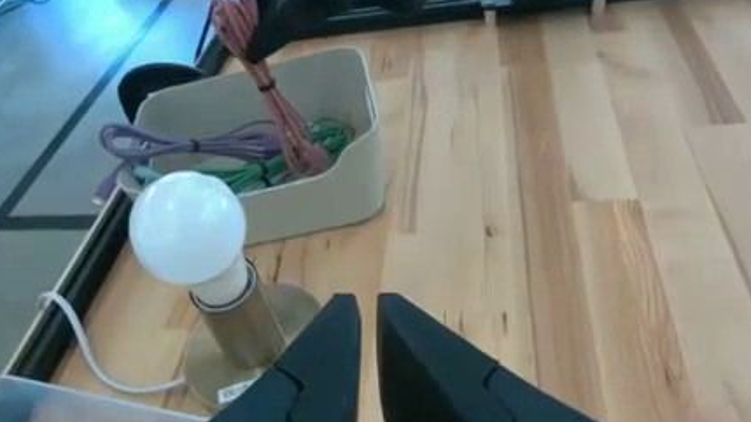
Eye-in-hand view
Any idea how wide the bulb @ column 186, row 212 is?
~5 centimeters.
